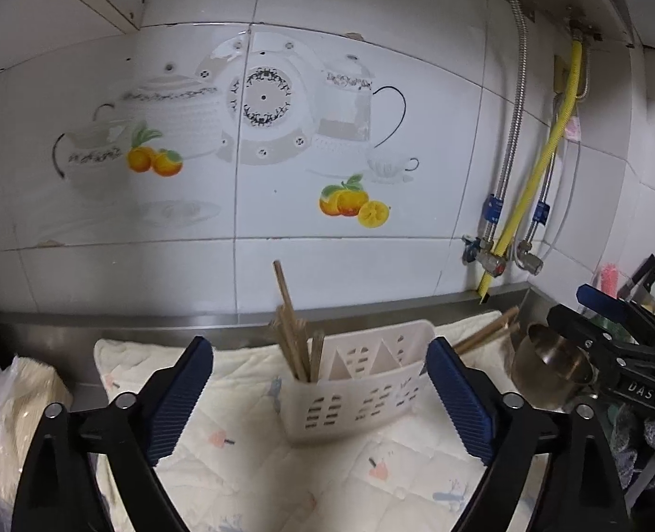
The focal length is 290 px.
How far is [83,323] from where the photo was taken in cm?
28.5

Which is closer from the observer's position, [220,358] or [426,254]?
[220,358]

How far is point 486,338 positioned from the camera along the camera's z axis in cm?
29.4

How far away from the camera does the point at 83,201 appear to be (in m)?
0.24

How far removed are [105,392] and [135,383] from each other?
0.08 m

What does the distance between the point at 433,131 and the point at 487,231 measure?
0.620 feet

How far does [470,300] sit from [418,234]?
7.67 inches

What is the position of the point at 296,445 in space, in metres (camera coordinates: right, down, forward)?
(-0.038, 0.231, 0.321)

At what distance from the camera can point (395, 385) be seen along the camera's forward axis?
0.991ft

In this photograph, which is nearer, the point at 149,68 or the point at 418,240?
the point at 149,68

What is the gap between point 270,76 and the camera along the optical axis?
0.25 m

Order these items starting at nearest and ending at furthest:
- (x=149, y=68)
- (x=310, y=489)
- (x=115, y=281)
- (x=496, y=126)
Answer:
(x=149, y=68), (x=310, y=489), (x=115, y=281), (x=496, y=126)

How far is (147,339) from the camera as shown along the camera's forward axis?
31.6 centimetres

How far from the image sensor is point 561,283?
1.654 feet

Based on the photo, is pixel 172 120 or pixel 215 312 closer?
pixel 172 120

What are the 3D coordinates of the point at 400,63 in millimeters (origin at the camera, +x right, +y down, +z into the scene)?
(91, -246, 282)

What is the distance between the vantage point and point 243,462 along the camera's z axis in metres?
0.28

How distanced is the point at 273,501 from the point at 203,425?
13.6 centimetres

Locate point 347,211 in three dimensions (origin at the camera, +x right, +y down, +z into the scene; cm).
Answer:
(2.5, -6.8, 35.8)

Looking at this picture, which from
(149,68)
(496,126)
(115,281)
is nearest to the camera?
(149,68)

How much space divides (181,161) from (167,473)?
0.36 m

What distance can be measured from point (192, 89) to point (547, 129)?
0.60 m

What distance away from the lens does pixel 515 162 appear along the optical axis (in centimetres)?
40.8
